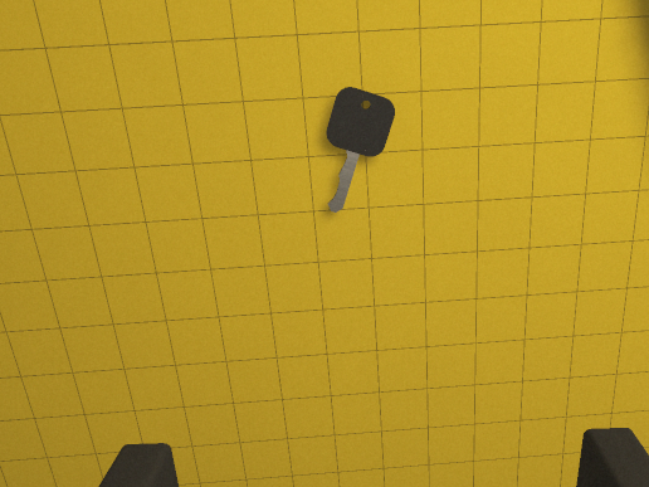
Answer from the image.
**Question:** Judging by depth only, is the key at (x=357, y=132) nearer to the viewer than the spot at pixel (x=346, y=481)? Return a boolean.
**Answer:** True

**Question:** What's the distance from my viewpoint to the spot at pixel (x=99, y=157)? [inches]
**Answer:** Roughly 9in.

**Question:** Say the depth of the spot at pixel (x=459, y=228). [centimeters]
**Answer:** Estimated at 24cm.

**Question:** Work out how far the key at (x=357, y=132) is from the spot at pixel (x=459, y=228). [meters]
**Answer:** I get 0.07m.

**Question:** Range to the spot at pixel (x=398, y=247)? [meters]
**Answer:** The camera is 0.25m from the spot at pixel (x=398, y=247).

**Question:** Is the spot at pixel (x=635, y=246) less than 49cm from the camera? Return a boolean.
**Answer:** True

